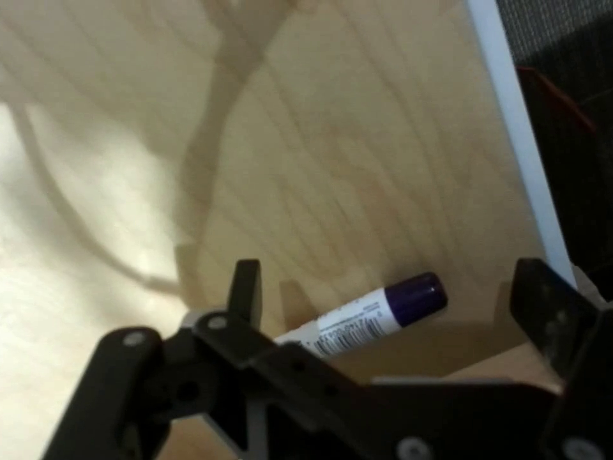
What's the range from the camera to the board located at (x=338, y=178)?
17.4 centimetres
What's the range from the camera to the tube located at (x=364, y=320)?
19.1 centimetres
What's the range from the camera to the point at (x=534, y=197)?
18.4 centimetres
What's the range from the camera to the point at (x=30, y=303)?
19.9 centimetres
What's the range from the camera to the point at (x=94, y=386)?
9.1 centimetres
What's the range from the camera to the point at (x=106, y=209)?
17.6 centimetres
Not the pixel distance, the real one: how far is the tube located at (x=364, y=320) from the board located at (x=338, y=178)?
6.0 centimetres
